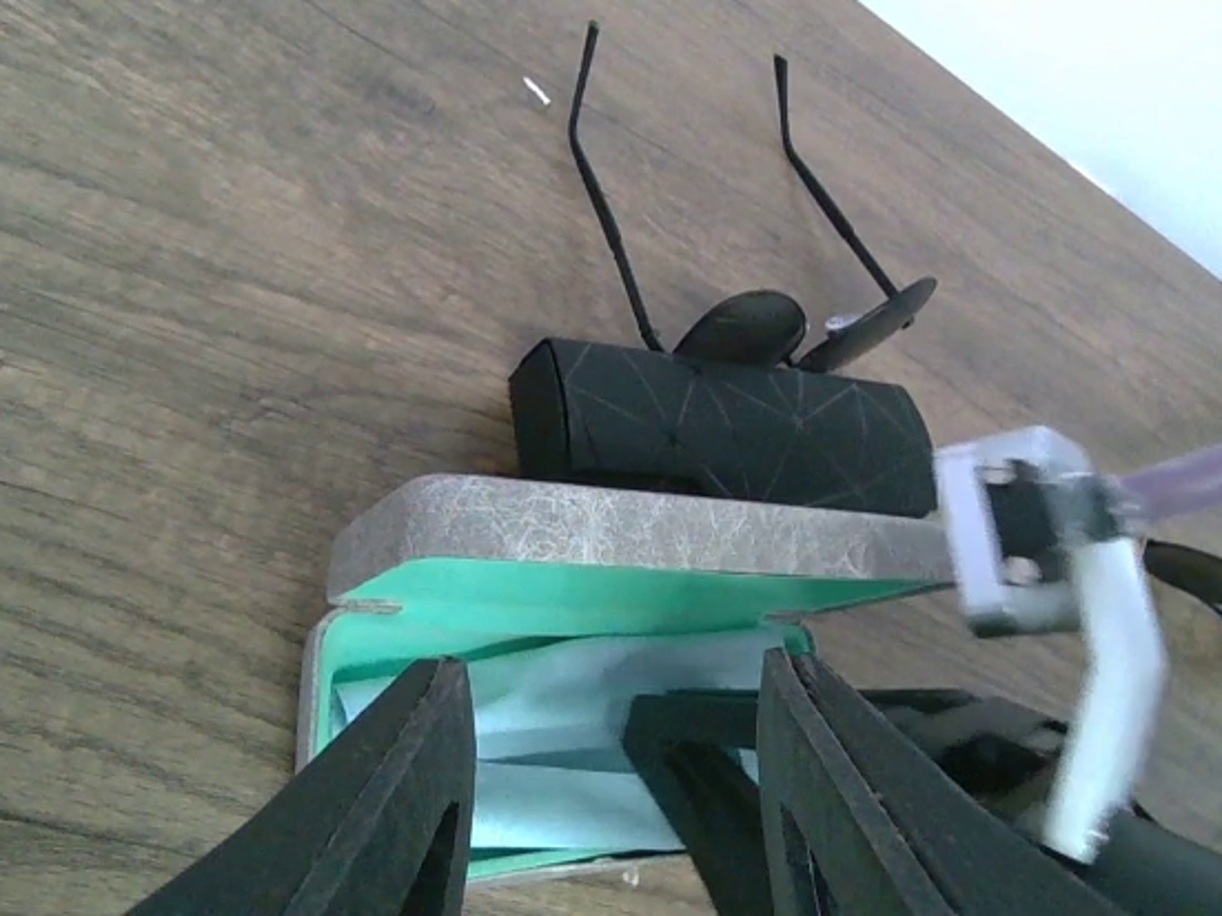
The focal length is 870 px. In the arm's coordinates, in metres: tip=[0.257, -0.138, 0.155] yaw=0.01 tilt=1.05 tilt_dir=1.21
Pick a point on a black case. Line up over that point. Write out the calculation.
Black case: at (611, 415)
Spot straight below the gripper: (293, 796)
Gap right in the picture ≈ 0.066 m
Gap up in the picture ≈ 0.101 m
Picture right, in the arm's axes = (cos(yaw), sin(yaw)) = (cos(0.01), sin(0.01)) = (1.000, 0.010)
Picture up, in the arm's axes = (-sin(yaw), cos(yaw)) = (-0.010, 1.000)
Move = gap right × picture right + gap up × picture up = 0.066 × (1.000, 0.010) + 0.101 × (-0.010, 1.000) = (0.065, 0.102) m
New position = tip + move = (0.257, -0.138) + (0.065, 0.102) = (0.322, -0.036) m
Distance to move = √(0.065² + 0.102²) = 0.121 m
Already lined up (within 0.02 m)? 0.121 ≥ 0.02, so no
